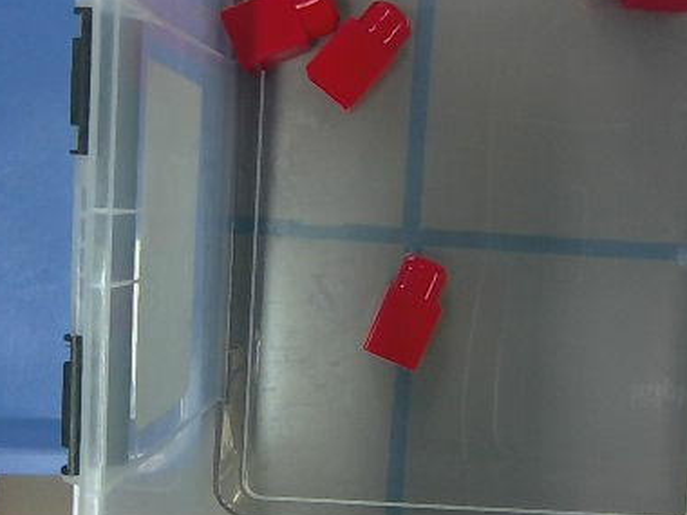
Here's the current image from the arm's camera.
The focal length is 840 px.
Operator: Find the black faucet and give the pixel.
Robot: I can't tell, because I don't see any black faucet.
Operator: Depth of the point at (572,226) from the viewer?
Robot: 47.2 centimeters
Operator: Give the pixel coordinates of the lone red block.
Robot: (409,313)
